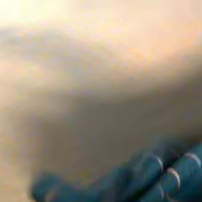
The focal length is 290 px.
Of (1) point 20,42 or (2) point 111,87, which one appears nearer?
(2) point 111,87

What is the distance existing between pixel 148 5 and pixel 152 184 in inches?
8.78

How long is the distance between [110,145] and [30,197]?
0.092m

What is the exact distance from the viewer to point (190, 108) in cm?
31.0

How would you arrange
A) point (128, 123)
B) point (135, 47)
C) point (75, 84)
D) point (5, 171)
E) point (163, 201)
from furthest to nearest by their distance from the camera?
point (135, 47)
point (75, 84)
point (128, 123)
point (5, 171)
point (163, 201)

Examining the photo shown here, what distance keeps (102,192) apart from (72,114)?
88 millimetres

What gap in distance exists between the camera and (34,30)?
35.9 centimetres

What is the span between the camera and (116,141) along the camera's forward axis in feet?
0.960

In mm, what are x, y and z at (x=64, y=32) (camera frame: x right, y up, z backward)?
(-45, 83, -357)

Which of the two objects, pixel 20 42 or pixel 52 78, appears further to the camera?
pixel 20 42

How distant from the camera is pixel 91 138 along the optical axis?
0.964 ft

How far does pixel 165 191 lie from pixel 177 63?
14.7 centimetres

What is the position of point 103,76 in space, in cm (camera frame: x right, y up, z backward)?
(0.2, 2.6, -32.8)

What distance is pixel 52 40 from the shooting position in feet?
1.154

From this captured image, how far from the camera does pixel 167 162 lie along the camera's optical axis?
278 millimetres

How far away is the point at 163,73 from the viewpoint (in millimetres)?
329

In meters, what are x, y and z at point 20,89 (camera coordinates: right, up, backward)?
(-0.092, 0.013, -0.321)

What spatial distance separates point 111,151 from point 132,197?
1.94 inches

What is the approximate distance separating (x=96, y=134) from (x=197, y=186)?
10.5 centimetres

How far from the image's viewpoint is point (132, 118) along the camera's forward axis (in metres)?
0.304

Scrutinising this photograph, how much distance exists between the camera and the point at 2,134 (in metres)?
0.296

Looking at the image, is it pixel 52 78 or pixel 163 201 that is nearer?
pixel 163 201

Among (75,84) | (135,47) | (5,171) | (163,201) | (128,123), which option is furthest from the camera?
(135,47)
